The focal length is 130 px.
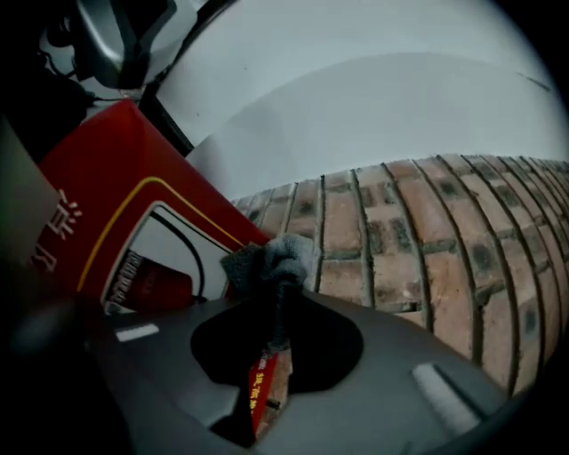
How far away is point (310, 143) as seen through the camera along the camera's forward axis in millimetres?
229

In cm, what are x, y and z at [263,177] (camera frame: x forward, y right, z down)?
(31.2, -4.5, -11.1)

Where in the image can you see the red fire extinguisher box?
(97, 205)

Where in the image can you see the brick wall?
(428, 239)

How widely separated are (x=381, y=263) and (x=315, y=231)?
0.10 m

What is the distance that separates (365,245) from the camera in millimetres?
145

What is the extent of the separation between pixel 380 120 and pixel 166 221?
300 millimetres

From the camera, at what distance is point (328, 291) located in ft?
0.45

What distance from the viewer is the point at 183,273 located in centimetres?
6.1

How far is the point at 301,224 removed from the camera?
21.4 centimetres

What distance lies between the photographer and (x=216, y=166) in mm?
313

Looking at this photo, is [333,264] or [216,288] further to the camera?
[333,264]

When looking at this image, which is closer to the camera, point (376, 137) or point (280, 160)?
point (376, 137)

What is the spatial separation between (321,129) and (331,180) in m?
0.10

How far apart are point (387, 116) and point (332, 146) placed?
0.11 meters

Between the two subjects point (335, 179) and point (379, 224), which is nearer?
point (379, 224)

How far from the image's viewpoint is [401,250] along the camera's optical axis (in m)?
0.12

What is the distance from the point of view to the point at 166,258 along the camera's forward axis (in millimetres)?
51

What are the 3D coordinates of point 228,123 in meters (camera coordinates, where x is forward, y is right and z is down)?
(0.228, -0.111, -0.206)
